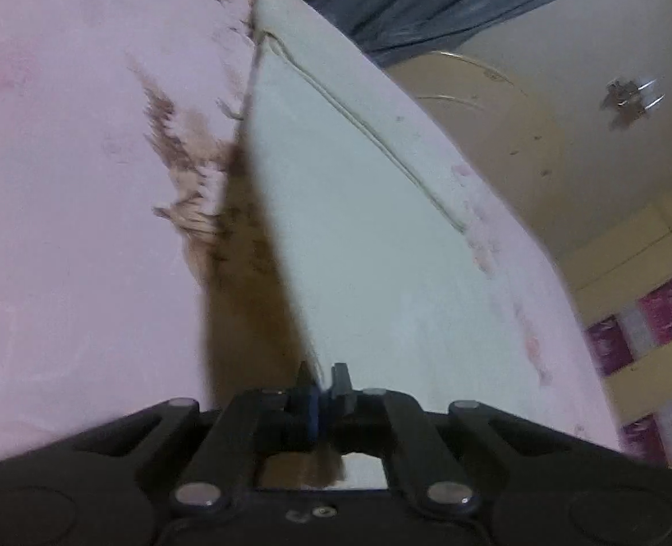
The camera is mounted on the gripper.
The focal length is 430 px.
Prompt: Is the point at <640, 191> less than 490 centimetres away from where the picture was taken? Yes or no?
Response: Yes

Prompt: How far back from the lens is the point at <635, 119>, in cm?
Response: Around 191.5 centimetres

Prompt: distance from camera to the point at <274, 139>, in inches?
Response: Around 10.1 inches

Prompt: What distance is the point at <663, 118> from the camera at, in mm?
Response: Around 1883 millimetres

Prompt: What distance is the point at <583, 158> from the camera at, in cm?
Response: Around 213.9 centimetres

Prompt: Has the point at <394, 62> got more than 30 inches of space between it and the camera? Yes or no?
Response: Yes

